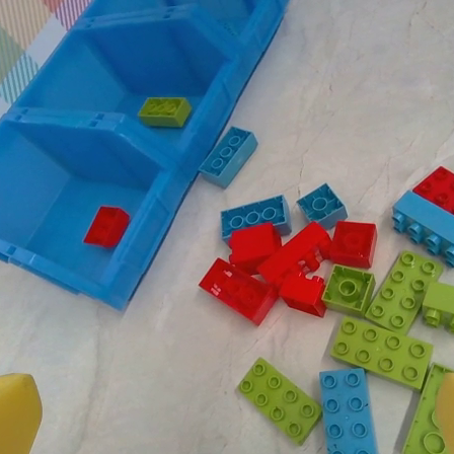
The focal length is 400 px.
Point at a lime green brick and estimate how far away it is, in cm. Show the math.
Location: (349, 288)
Opposite edges: (342, 312), (355, 268)
Size in pixels = √((355 - 342)² + (312 - 268)²) = 46 px
Real size ≈ 3.6 cm
Depth = focal length · real size / size in pixels = 400 · 3.6 / 46 = 31.3 cm
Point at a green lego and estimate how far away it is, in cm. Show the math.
Location: (394, 308)
Opposite edges: (383, 326), (424, 257)
Size in pixels = √((424 - 383)² + (326 - 257)²) = 80 px
Real size ≈ 6.3 cm
Depth = focal length · real size / size in pixels = 400 · 6.3 / 80 = 31.5 cm
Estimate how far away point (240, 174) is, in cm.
43.2
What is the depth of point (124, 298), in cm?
38.0
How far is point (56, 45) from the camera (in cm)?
67.7
